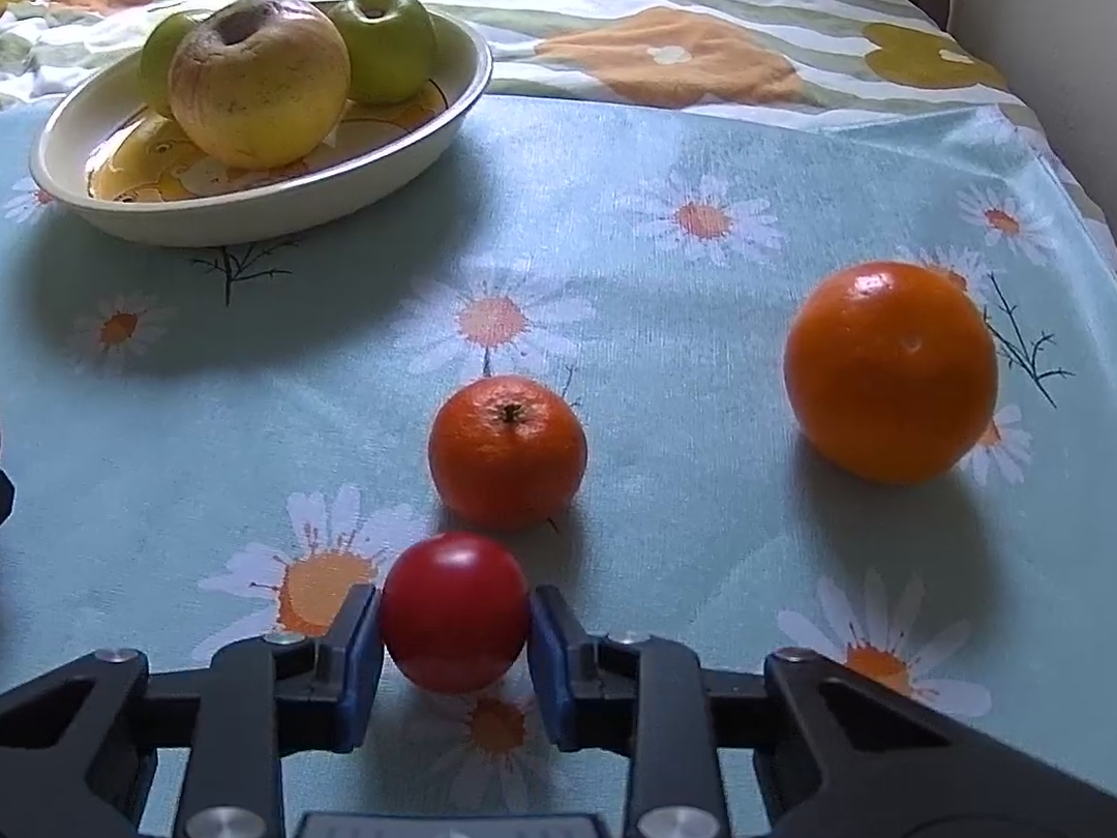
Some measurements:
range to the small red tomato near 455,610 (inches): 5.1
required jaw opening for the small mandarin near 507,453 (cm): 3.7
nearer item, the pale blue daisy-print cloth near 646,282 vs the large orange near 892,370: large orange
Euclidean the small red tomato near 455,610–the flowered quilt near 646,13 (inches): 35.0
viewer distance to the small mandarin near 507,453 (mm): 174
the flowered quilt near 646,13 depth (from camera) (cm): 80.9
